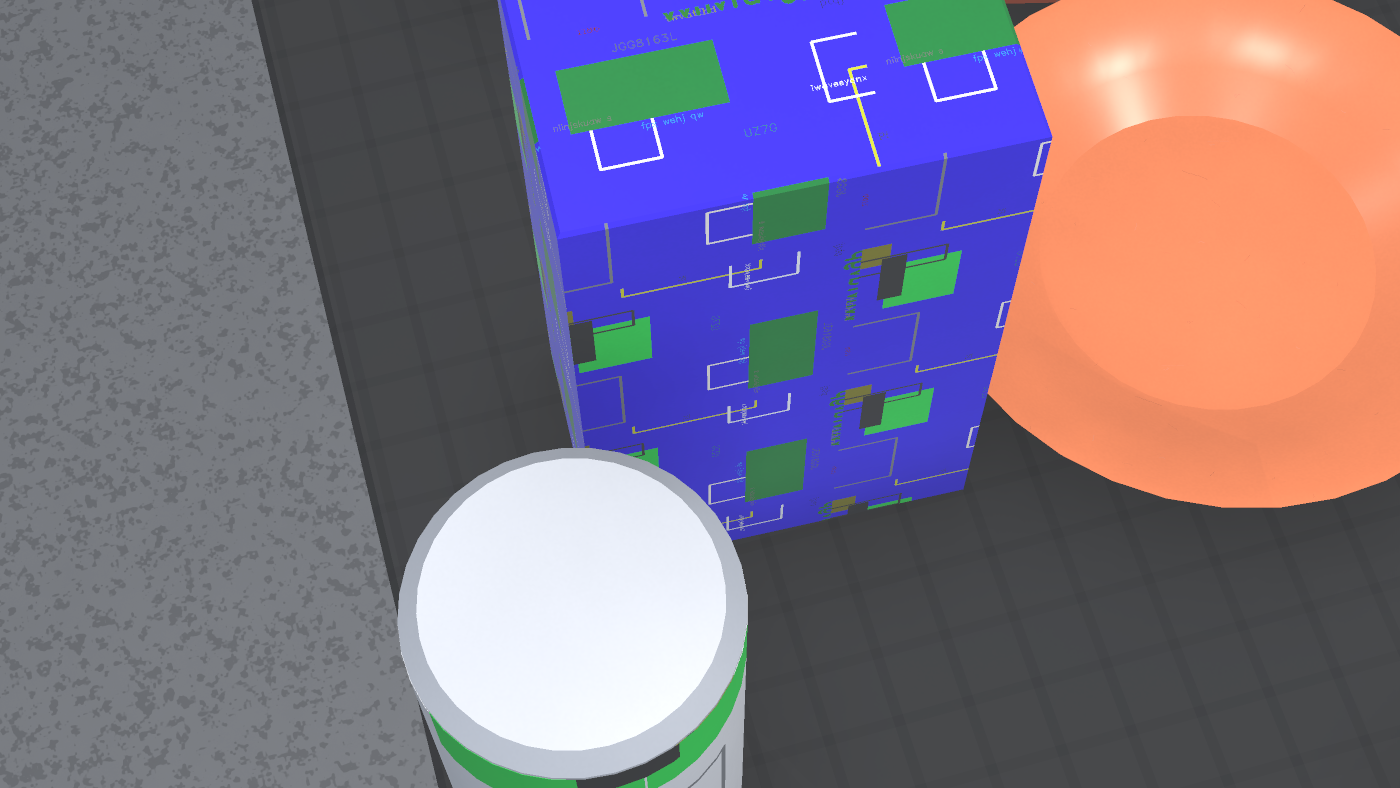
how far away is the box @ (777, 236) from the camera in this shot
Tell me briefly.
Roughly 16.6 inches.
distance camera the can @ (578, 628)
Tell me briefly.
Close to 16.5 inches.
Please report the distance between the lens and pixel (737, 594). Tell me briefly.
16.7 inches, roughly.
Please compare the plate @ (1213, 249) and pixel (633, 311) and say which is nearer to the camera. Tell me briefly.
That would be pixel (633, 311).
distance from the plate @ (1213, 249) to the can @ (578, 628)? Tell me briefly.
My estimate is 9.6 inches.
